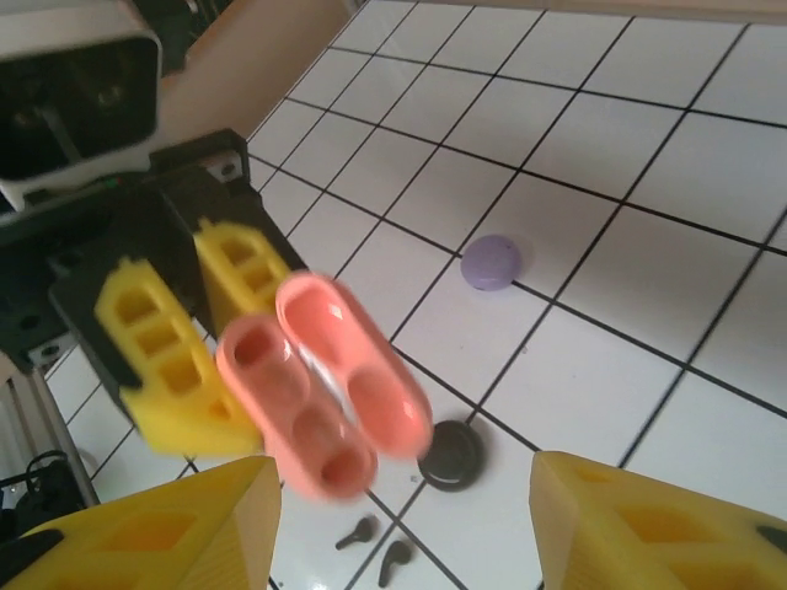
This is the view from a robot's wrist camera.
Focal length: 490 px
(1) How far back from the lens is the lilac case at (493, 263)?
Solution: Somewhere near 38.9 centimeters.
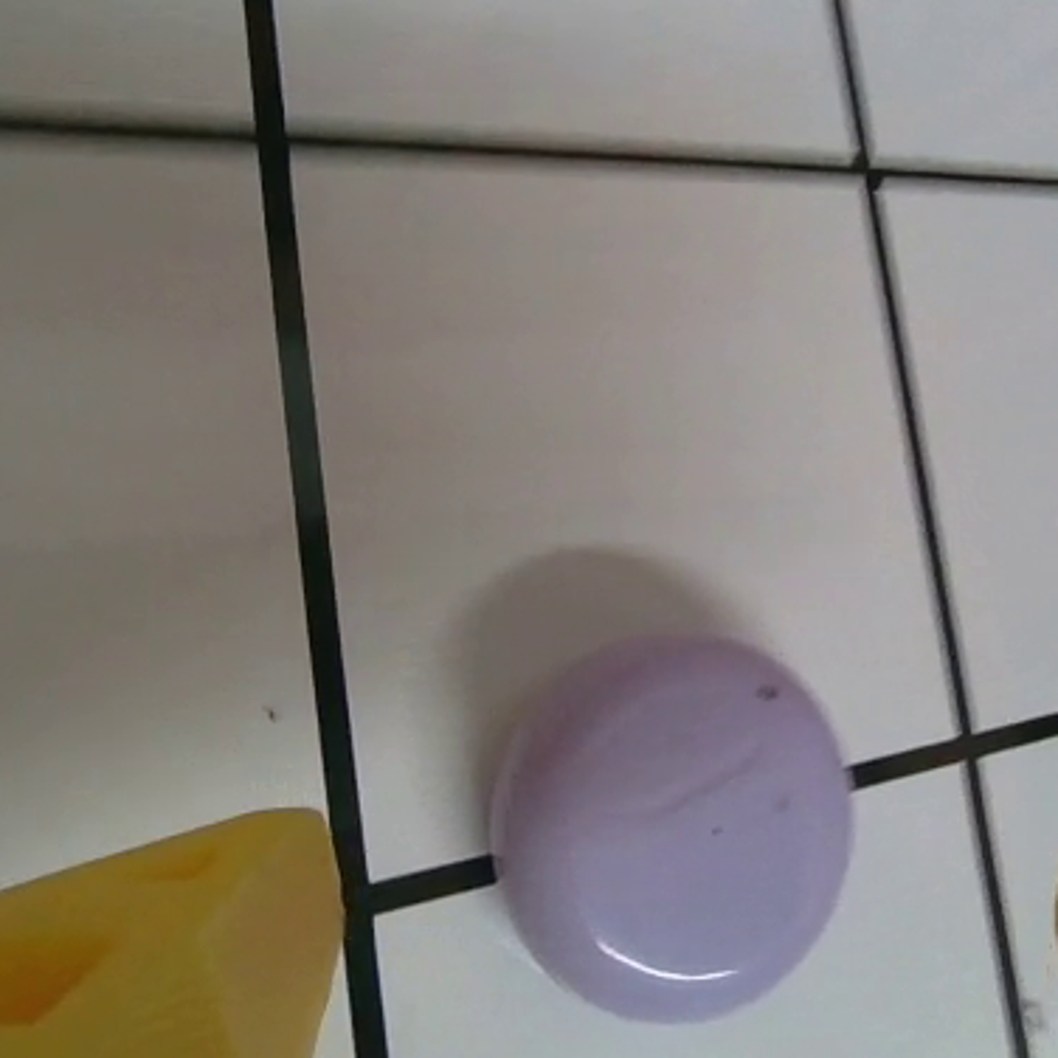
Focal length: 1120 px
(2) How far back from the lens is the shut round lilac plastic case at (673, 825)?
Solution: Somewhere near 13.7 centimeters.
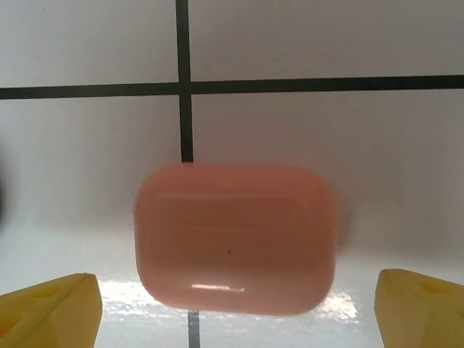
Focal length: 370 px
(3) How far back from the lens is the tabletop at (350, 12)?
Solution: Somewhere near 10.8 centimeters.
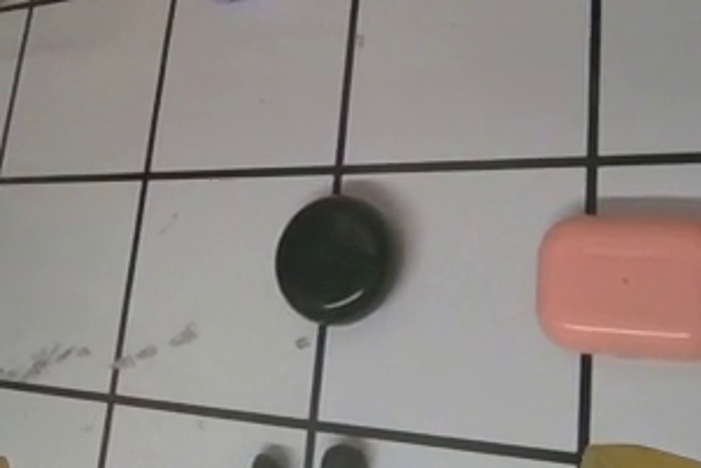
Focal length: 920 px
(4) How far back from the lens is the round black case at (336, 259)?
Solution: Somewhere near 34.2 centimeters.
